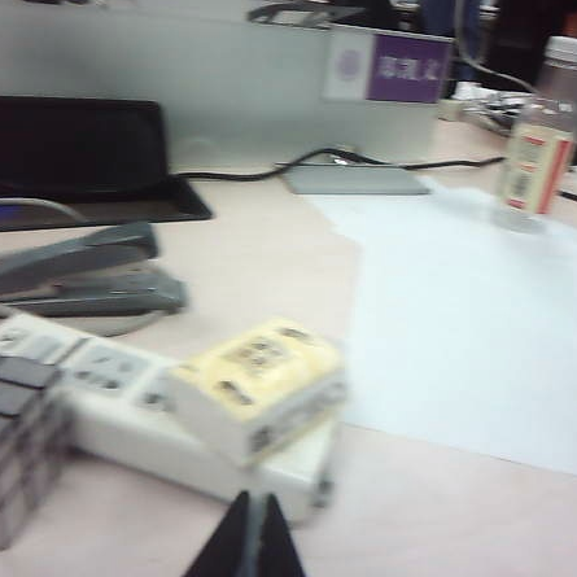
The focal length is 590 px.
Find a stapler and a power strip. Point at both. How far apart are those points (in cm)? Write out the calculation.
Stapler: at (97, 272), depth ≈ 40.2 cm
Power strip: at (114, 381), depth ≈ 30.2 cm
Offset across the image ≈ 7.1 cm
Depth offset = 40.2 - 30.2 = 10.0 cm
Straight-line distance = √(offset across the image² + depth offset²) = √(7.1² + 10.0²) = 12.3 cm
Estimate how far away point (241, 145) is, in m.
0.722
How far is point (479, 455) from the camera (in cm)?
34.0
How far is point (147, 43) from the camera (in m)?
0.621
